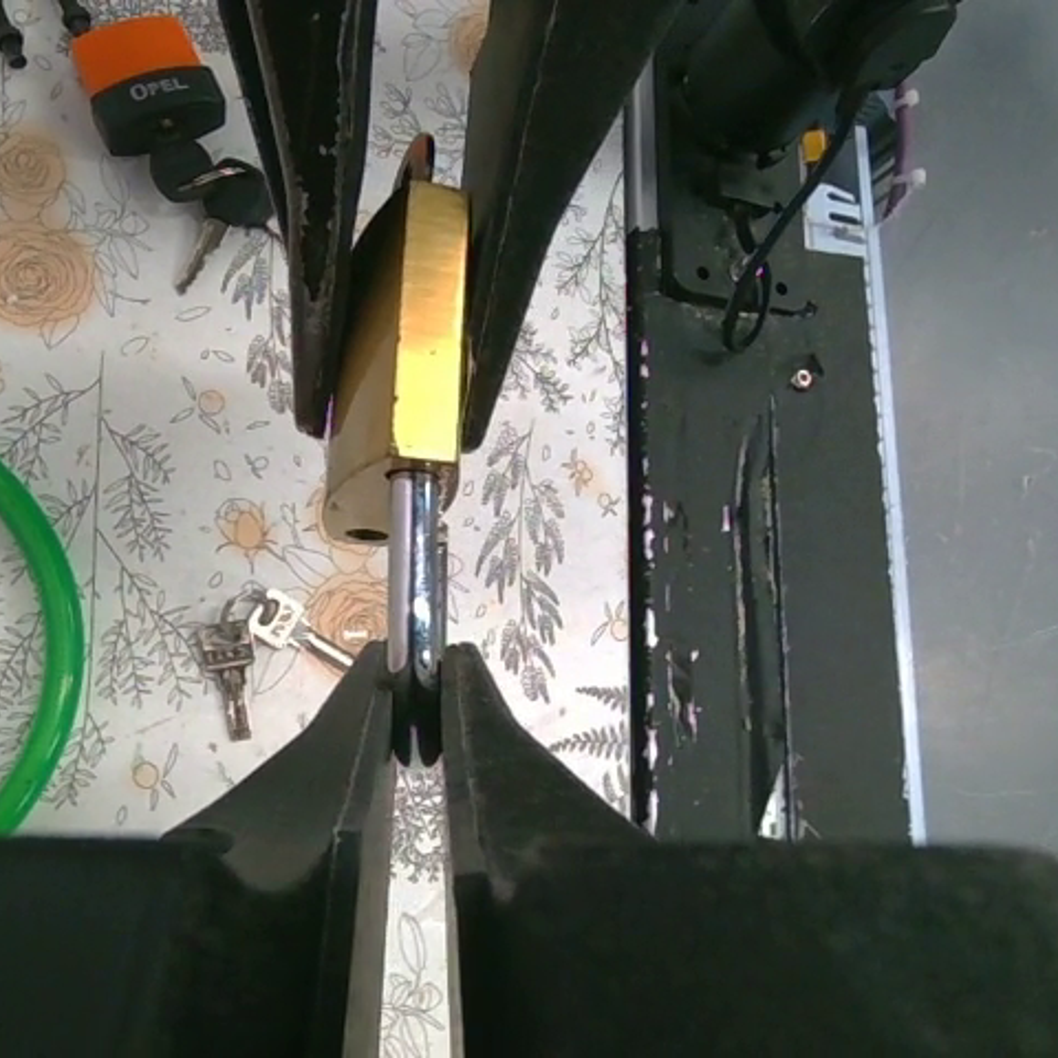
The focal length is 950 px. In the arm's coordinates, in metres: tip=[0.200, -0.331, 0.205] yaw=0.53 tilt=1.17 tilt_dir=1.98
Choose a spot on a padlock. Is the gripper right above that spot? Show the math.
Padlock: at (411, 331)
Spot straight below the gripper: (273, 742)
Offset right in the picture ≈ -0.012 m, after correcting for the viewing angle (in raw pixels, the point is right of the landing spot)
Offset up in the picture ≈ 0.036 m
Picture right, in the arm's axes = (cos(yaw), sin(yaw)) = (cos(0.53), sin(0.53)) = (0.863, 0.506)
Picture up, in the arm's axes = (-sin(yaw), cos(yaw)) = (-0.506, 0.863)
Move = offset right × picture right + offset up × picture up = -0.012 × (0.863, 0.506) + 0.036 × (-0.506, 0.863) = (-0.029, 0.025) m
New position = tip + move = (0.200, -0.331) + (-0.029, 0.025) = (0.171, -0.306) m
Length of the move = √((-0.029)² + 0.025²) = 0.038 m
Lined up (within 0.02 m)? 0.038 ≥ 0.02, so no
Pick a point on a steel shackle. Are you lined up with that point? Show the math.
Steel shackle: at (417, 578)
Spot straight below the gripper: (273, 742)
Offset right in the picture ≈ -0.007 m, after correcting for the viewing angle (in raw pixels, the point is right of the landing spot)
Offset up in the picture ≈ 0.006 m
Picture right, in the arm's axes = (cos(yaw), sin(yaw)) = (cos(0.53), sin(0.53)) = (0.863, 0.506)
Picture up, in the arm's axes = (-sin(yaw), cos(yaw)) = (-0.506, 0.863)
Move = offset right × picture right + offset up × picture up = -0.007 × (0.863, 0.506) + 0.006 × (-0.506, 0.863) = (-0.009, 0.002) m
New position = tip + move = (0.200, -0.331) + (-0.009, 0.002) = (0.191, -0.329) m
Length of the move = √((-0.009)² + 0.002²) = 0.009 m
Lined up (within 0.02 m)? 0.009 < 0.02, so yes
